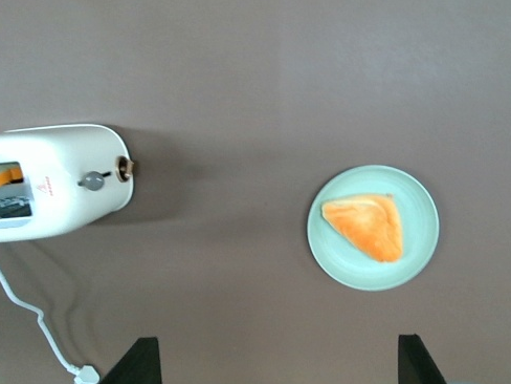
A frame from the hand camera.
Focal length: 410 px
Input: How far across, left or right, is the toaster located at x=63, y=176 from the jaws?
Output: 281 mm to the left.
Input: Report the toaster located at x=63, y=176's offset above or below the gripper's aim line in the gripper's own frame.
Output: 31 mm up.
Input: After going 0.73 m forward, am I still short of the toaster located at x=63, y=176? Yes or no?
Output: No.
